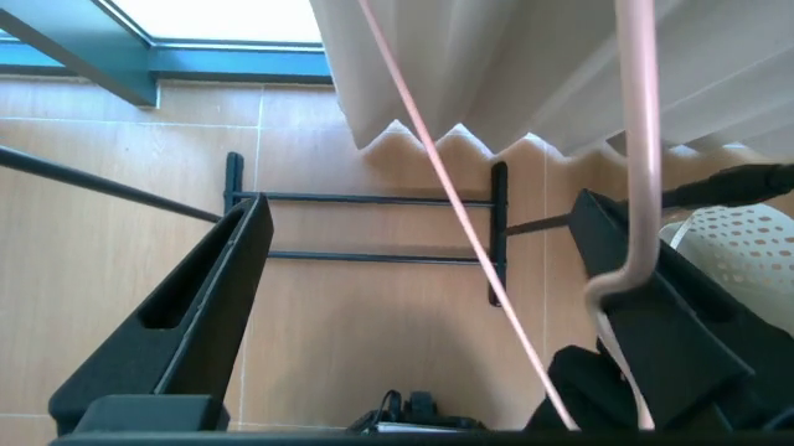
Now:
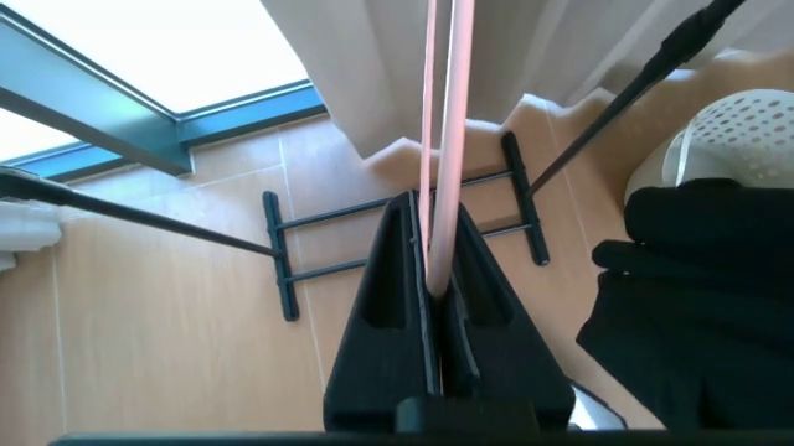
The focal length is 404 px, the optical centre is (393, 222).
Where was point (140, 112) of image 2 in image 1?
[106, 23]
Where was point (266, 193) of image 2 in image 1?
[231, 154]
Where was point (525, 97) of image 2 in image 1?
[529, 135]
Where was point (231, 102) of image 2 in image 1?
[221, 42]
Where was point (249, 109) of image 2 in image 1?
[237, 57]
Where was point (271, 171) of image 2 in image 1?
[244, 131]
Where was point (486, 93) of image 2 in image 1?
[492, 120]
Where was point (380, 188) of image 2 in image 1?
[356, 183]
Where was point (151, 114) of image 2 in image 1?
[120, 29]
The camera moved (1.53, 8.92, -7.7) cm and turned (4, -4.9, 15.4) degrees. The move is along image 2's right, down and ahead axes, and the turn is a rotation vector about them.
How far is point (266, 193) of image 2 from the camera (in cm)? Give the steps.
In image 1: (231, 154)
Lens distortion: small
Corrected for the turn = (231, 154) rotated by (-4, 4.9, -15.4) degrees = (262, 223)
Parallax in y = 223 - 193 = 30 px
Pixels from centre = 223 - 222 = 1 px
Depth = (focal length × move down - pixels from centre × move ahead) / parallax = (404 × 8.92 - 1 × (-7.7)) / 30 = (3603.68 - (-7.7)) / 30 = 3611.38 / 30 = 120.4 cm
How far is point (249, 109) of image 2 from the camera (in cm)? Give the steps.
In image 1: (237, 57)
Lens distortion: small
Corrected for the turn = (237, 57) rotated by (-4, 4.9, -15.4) degrees = (246, 133)
Parallax in y = 133 - 109 = 24 px
Pixels from centre = 133 - 222 = -89 px
Depth = (focal length × move down - pixels from centre × move ahead) / parallax = (404 × 8.92 - (-89) × (-7.7)) / 24 = (3603.68 - 685.3) / 24 = 2918.38 / 24 = 121.6 cm
